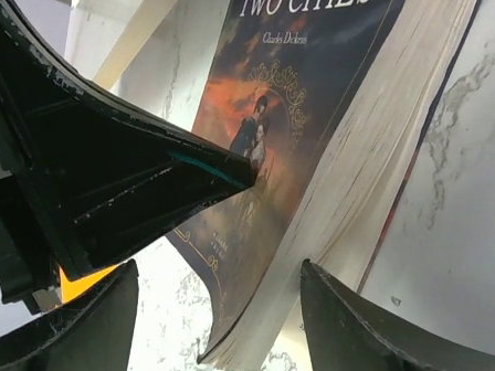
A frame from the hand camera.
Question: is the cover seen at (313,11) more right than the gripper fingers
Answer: Yes

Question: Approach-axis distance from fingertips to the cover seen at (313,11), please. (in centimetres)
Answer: 9.0 cm

